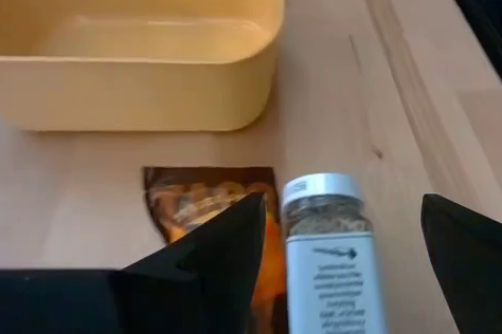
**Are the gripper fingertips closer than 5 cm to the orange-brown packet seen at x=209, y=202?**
No.

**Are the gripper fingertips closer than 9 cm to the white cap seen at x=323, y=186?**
Yes.

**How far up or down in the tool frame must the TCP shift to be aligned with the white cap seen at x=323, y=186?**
Down by 2.2 cm.

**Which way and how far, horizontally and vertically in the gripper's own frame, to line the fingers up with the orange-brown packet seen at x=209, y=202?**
Left by 6.4 cm / down by 4.0 cm.

